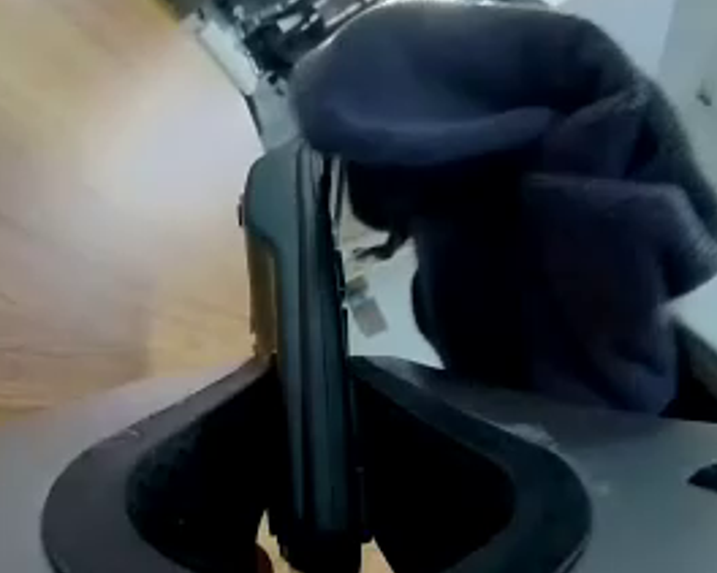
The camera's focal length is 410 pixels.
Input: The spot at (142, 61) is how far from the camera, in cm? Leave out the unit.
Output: 34.9
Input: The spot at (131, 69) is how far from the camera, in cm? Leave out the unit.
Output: 31.7
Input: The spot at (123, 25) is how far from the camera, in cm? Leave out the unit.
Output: 33.8
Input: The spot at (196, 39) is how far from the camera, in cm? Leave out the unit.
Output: 59.4
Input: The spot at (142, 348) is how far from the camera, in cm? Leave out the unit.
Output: 20.2
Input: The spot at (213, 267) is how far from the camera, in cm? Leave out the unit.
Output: 31.8
